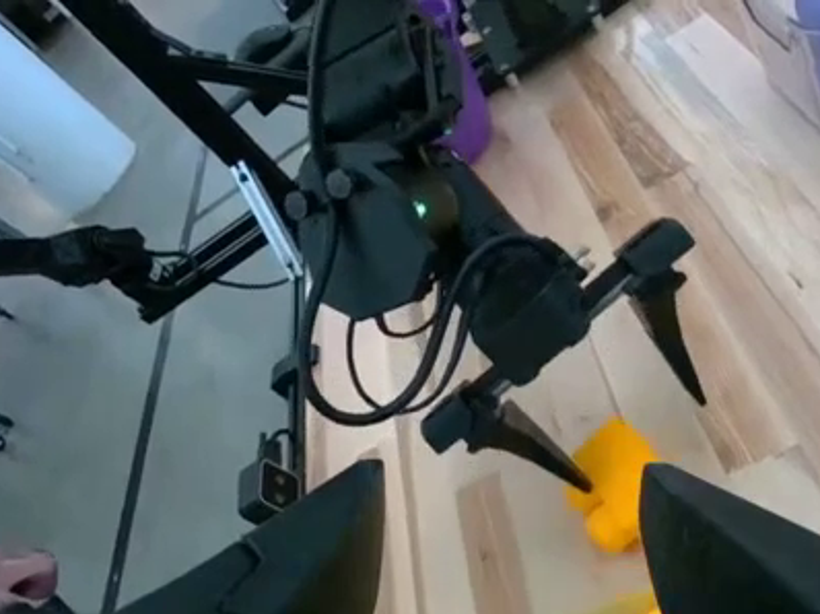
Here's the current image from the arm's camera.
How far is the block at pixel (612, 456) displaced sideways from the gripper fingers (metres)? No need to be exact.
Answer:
0.09 metres right
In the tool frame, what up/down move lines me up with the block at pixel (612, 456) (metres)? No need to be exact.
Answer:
0.13 metres down
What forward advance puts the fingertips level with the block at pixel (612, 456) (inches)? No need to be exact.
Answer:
About 11 inches
